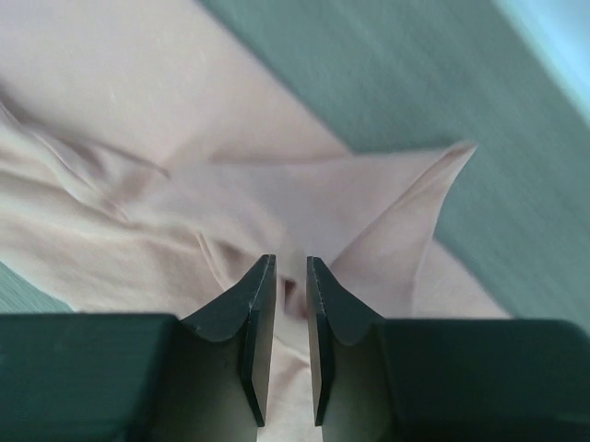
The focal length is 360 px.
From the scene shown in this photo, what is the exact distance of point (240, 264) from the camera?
22.5 cm

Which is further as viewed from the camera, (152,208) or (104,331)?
(152,208)

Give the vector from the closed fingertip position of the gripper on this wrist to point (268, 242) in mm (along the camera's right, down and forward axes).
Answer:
(-14, -4, 74)

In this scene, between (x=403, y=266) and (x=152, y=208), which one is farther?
(x=403, y=266)

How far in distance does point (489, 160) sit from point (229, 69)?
0.177 m

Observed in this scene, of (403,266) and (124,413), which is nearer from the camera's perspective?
(124,413)

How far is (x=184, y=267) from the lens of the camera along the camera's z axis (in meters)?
0.231

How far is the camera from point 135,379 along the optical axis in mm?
32

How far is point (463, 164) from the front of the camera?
23.2 cm

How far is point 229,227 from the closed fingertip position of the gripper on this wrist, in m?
0.083

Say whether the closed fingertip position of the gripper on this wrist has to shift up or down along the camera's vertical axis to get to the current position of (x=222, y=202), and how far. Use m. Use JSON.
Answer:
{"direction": "up", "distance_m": 0.029}

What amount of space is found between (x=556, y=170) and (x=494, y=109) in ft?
0.195

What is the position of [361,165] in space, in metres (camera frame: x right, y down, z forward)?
(0.041, -0.035, 0.229)

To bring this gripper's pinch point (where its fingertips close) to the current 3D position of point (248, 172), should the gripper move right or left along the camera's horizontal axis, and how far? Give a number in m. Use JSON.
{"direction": "left", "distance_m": 0.027}

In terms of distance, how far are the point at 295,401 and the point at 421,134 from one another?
0.192 meters

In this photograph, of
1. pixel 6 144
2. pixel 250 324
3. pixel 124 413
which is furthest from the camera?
pixel 6 144

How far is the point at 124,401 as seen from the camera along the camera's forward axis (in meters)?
0.031

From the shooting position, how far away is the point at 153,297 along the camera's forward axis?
0.767 feet

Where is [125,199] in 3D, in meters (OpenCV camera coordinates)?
(-0.104, -0.013, 0.219)

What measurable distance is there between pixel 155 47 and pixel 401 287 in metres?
0.219

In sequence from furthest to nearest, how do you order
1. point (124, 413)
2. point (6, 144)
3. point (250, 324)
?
1. point (6, 144)
2. point (250, 324)
3. point (124, 413)

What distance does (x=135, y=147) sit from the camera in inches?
8.87

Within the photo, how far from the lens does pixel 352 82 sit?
0.745 ft

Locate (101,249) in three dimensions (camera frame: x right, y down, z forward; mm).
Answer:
(-125, 18, 230)

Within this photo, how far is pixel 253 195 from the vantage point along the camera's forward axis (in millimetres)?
226

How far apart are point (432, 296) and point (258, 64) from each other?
0.189 m

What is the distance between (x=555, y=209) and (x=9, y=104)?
357mm
